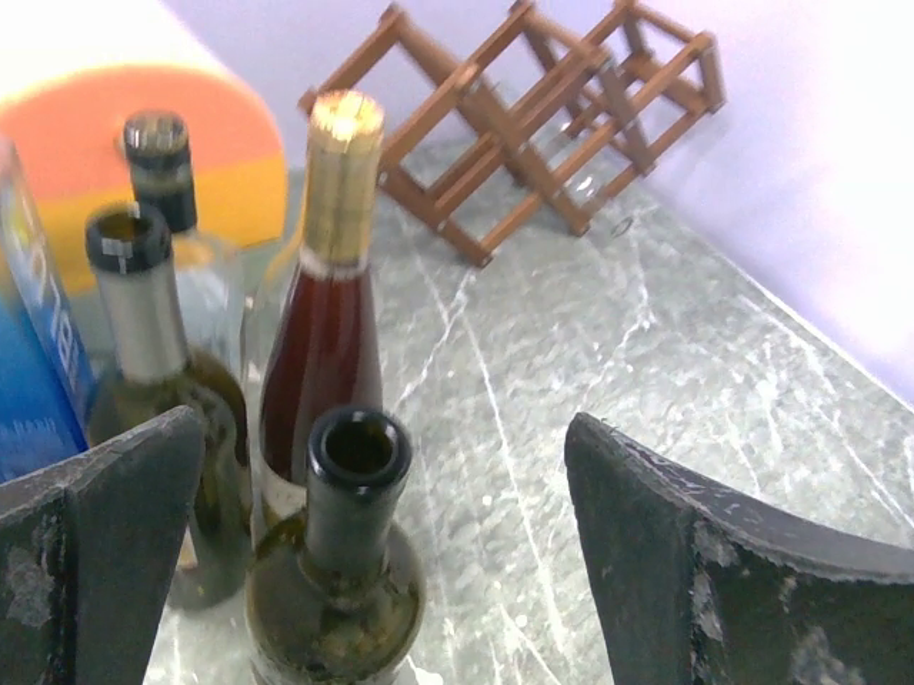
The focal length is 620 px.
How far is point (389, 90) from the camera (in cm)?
74.6
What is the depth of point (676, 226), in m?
0.81
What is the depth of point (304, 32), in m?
0.65
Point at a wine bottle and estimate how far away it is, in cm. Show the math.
Pixel: (159, 378)
Endpoints: (87, 430), (213, 388)
Apparent size = √((213 - 87)² + (430 - 388)²) = 133 px
Physical size ≈ 5.7 cm
Depth = focal length · physical size / apparent size = 620 · 5.7 / 133 = 26.6 cm
